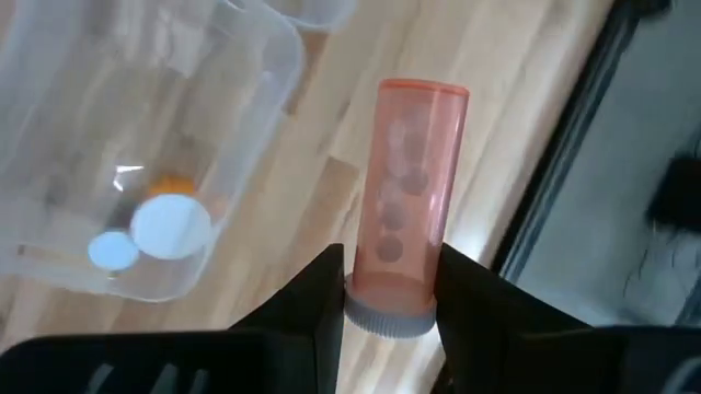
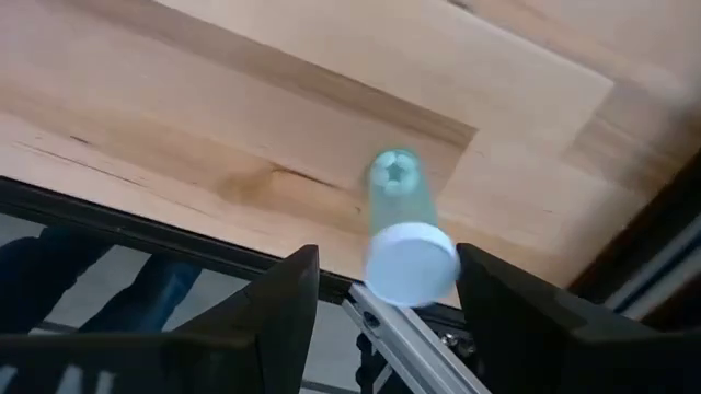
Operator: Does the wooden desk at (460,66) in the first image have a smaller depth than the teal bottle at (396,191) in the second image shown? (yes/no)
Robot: No.
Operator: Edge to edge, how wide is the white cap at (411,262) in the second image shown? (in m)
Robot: 0.025
